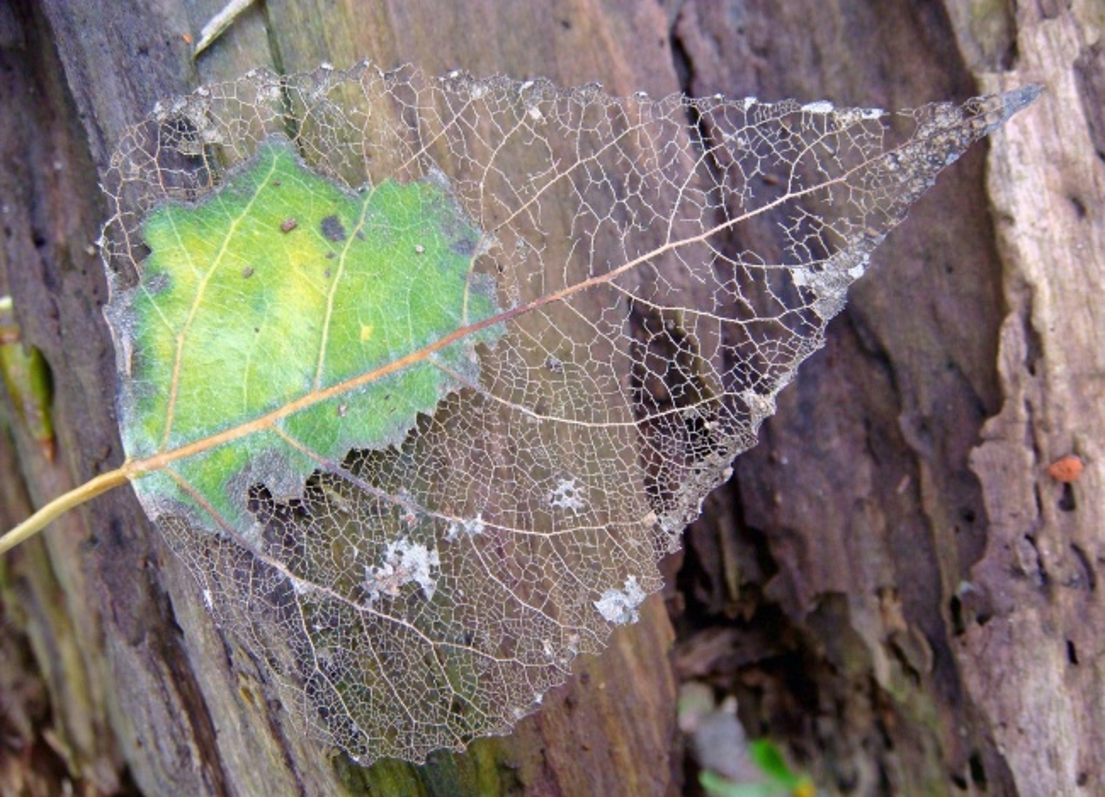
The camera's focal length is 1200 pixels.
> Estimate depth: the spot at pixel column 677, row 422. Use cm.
Approximately 8.8 centimeters.
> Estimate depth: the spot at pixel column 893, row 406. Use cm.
Approximately 10.5 centimeters.
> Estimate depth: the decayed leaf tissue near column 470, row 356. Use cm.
Approximately 8.6 centimeters.
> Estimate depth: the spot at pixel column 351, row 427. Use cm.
Approximately 8.6 centimeters.
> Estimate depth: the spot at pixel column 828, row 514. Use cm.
Approximately 10.8 centimeters.
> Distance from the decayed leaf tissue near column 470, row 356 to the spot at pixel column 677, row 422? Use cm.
About 1.6 centimeters.
